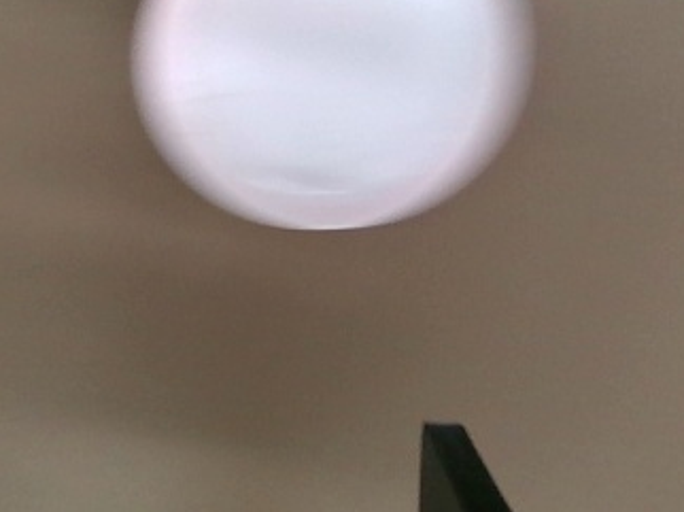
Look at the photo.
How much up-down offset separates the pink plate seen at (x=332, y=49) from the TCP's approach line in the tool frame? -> up by 3.0 inches
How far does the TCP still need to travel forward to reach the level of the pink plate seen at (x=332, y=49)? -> 11.1 inches
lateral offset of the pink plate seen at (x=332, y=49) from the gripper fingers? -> right by 2.4 inches
